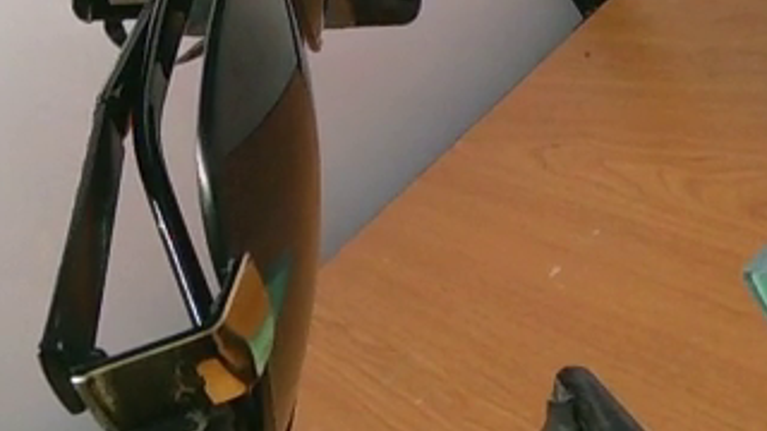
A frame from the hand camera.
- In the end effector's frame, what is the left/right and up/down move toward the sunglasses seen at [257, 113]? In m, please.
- left 0.013 meters, up 0.029 meters
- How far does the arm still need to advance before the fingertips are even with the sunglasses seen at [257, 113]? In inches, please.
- 0.3 inches
